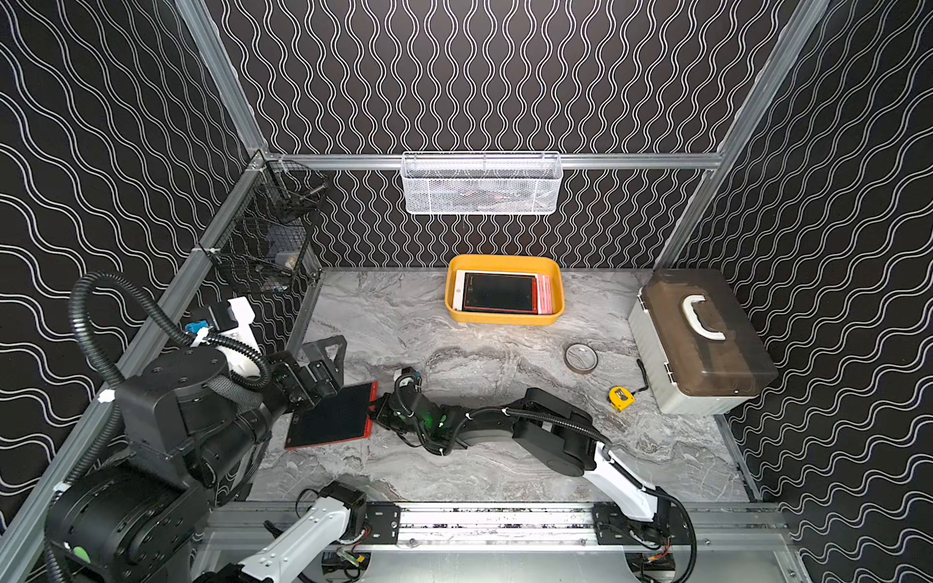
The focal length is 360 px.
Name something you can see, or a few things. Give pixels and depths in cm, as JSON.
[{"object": "white writing tablet", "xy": [460, 276], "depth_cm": 118.0}, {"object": "pink writing tablet", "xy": [545, 298], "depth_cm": 112.5}, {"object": "yellow tape measure", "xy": [621, 400], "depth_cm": 91.5}, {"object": "yellow plastic storage tray", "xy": [551, 266], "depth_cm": 115.2}]
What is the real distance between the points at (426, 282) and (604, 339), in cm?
58.1
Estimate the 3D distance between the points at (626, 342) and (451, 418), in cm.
59.9
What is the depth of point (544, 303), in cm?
111.1
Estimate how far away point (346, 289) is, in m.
1.171
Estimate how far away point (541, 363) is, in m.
1.009
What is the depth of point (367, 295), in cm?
116.2
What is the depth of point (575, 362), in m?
1.009
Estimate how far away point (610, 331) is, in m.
1.073
